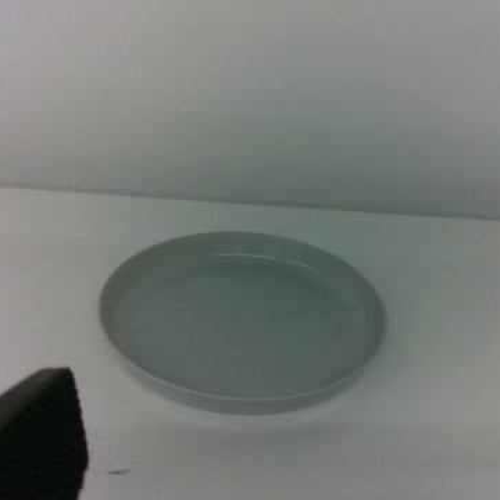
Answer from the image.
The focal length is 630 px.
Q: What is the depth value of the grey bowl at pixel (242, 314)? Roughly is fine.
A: around 43 cm
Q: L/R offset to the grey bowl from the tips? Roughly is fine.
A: 5 cm to the left
